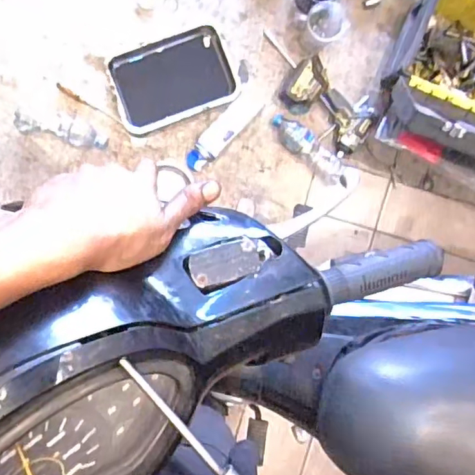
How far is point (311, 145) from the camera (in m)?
1.347
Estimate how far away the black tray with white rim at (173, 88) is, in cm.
134.1
